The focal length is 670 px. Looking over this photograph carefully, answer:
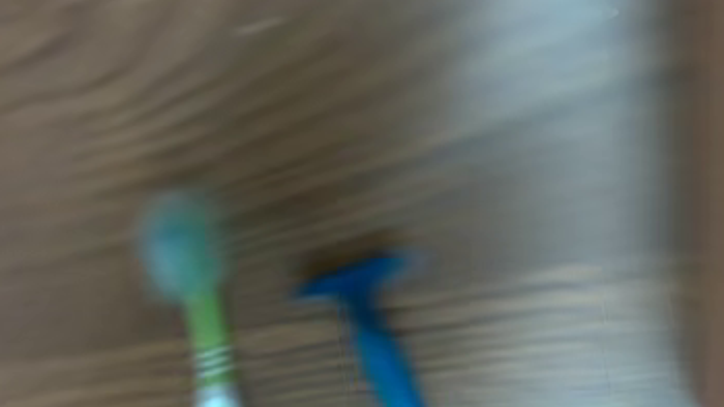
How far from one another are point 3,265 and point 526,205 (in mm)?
196

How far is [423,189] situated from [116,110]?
0.111 metres

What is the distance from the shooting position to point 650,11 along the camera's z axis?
0.718 feet

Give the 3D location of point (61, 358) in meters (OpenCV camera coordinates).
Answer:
(-0.115, 0.061, 0.280)

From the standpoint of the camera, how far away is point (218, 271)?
263 millimetres

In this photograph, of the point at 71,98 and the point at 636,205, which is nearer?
the point at 636,205

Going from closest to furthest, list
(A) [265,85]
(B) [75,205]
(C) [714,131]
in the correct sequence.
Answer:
(C) [714,131] < (A) [265,85] < (B) [75,205]

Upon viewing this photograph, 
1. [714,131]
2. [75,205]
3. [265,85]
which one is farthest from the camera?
[75,205]

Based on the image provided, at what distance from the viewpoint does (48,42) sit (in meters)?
0.253

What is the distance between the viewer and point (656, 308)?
0.787 feet

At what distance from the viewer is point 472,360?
10.06 inches

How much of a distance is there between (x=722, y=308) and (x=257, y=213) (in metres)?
0.170

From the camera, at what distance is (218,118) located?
250 mm

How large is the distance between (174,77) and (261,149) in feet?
0.124

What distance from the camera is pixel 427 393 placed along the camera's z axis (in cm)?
26.1

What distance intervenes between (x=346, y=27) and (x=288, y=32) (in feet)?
0.065

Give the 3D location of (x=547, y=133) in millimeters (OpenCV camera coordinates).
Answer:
(66, -25, 233)

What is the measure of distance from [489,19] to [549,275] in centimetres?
9.5

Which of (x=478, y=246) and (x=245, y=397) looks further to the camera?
(x=245, y=397)

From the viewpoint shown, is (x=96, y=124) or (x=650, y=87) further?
(x=96, y=124)

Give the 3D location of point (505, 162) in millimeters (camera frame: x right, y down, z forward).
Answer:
(52, -15, 237)

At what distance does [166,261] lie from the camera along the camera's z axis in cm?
24.5

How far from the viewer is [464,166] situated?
24.0 centimetres
